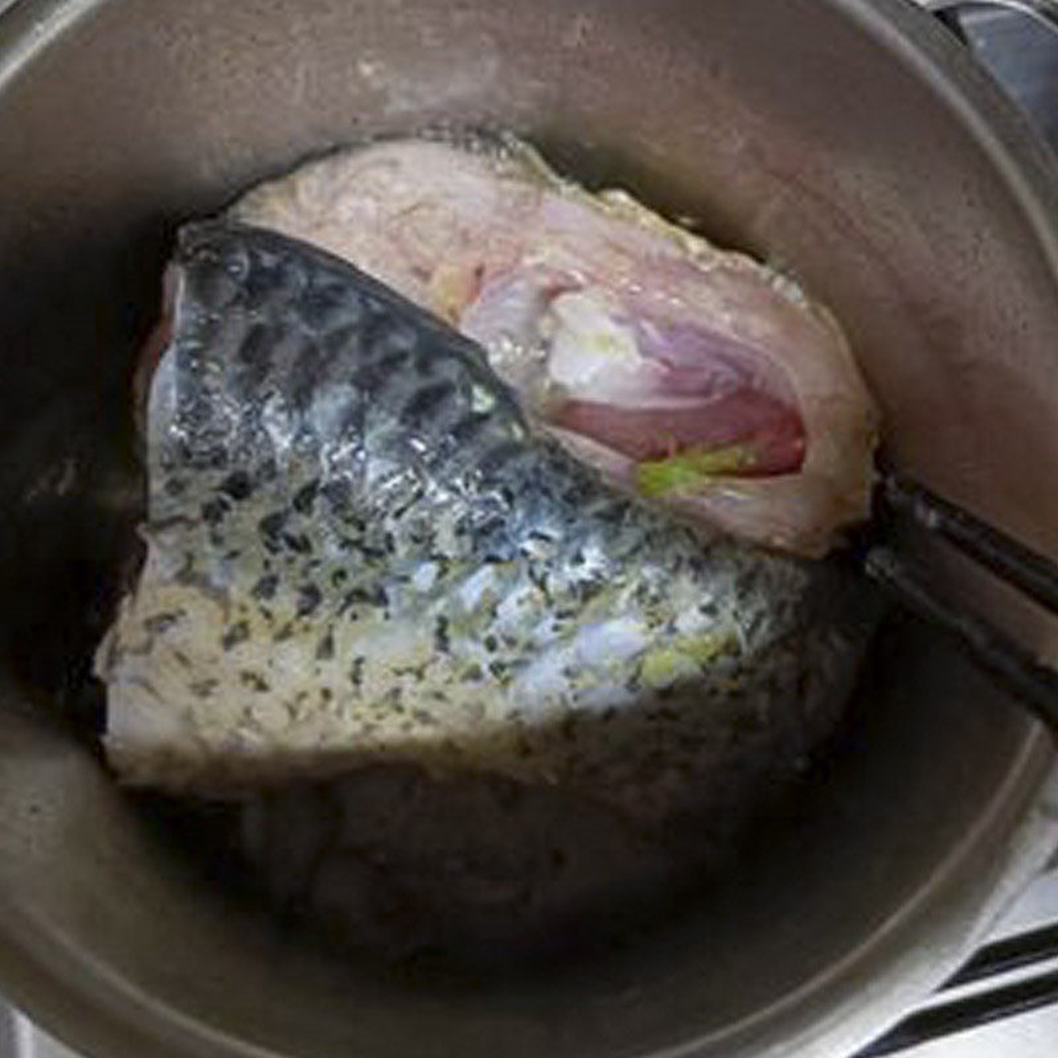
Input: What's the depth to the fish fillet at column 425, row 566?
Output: approx. 50 centimeters
